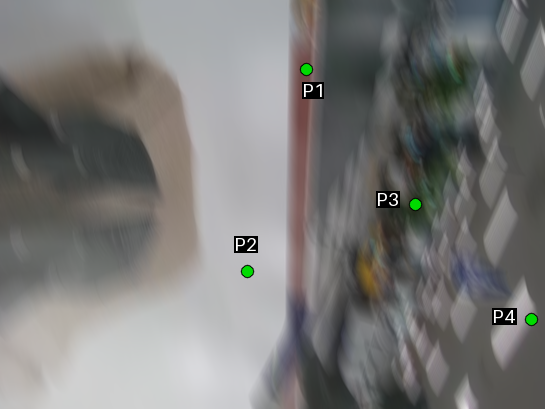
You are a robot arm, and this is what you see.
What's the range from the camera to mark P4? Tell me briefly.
Somewhere near 4.11 m.
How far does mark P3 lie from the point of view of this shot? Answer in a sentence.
It's roughly 10.64 m from the lens.
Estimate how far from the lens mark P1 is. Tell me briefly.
Depth: 2.81 m.
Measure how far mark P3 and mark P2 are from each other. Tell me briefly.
Estimated: 11.05 m.
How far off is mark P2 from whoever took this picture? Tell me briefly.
Somewhere near 0.58 m.
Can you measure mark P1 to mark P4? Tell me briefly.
Best guess: 4.06 m.
